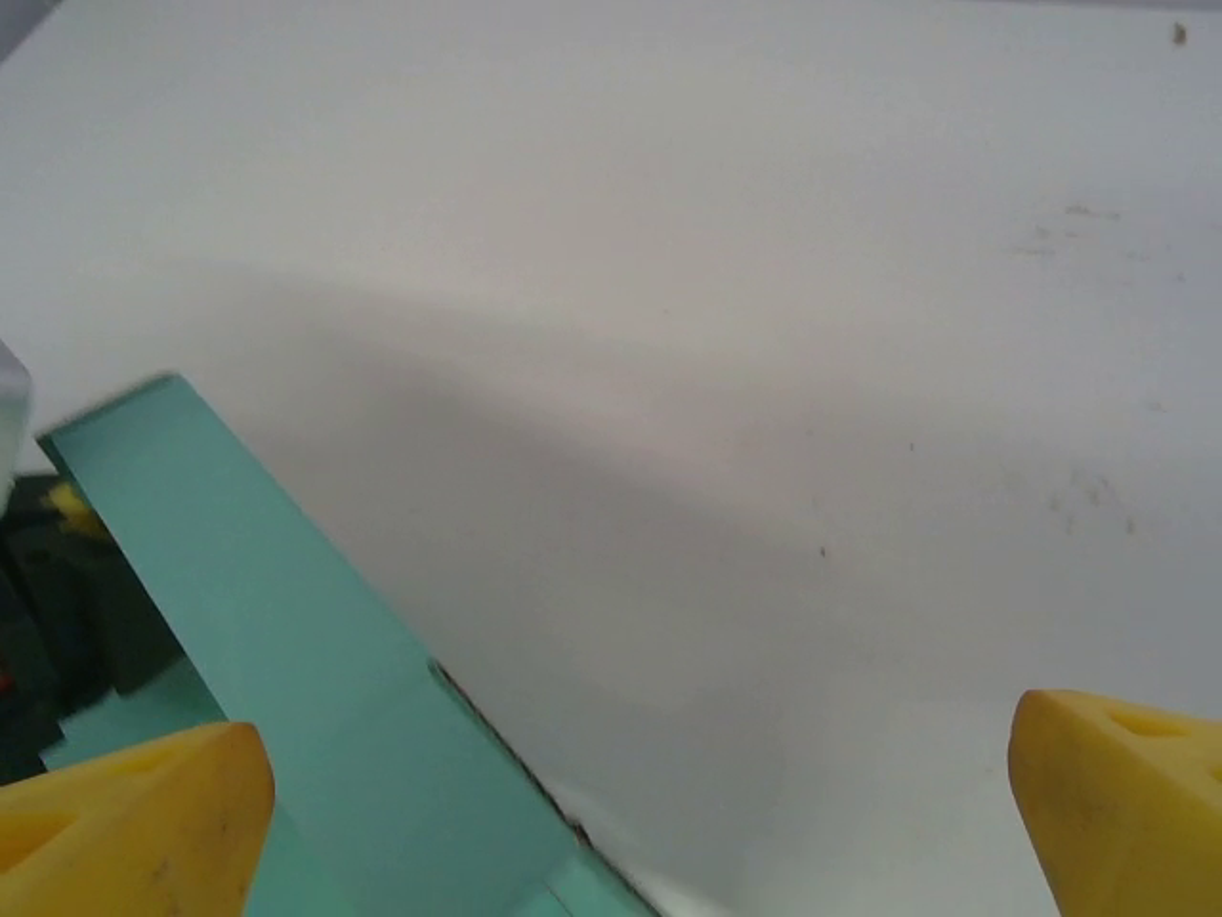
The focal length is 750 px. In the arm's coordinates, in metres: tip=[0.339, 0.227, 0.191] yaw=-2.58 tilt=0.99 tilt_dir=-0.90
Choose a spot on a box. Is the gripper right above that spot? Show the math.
Box: at (268, 631)
Spot straight below the gripper: (711, 827)
Offset right in the image ≈ -0.089 m
Offset up in the image ≈ 0.035 m
Image right, in the arm's axes = (cos(yaw), sin(yaw)) = (cos(-2.58), sin(-2.58)) = (-0.846, -0.533)
Image up, in the arm's axes = (-sin(yaw), cos(yaw)) = (0.533, -0.846)
Move = offset right * image right + offset up * image up = -0.089 * (-0.846, -0.533) + 0.035 * (0.533, -0.846) = (0.094, 0.018) m
Target = tip + move = (0.339, 0.227) + (0.094, 0.018) = (0.433, 0.245) m
Distance to move = sqrt(0.094^2 + 0.018^2) = 0.096 m
Lined up (within 0.02 m)? 0.096 >= 0.02, so no
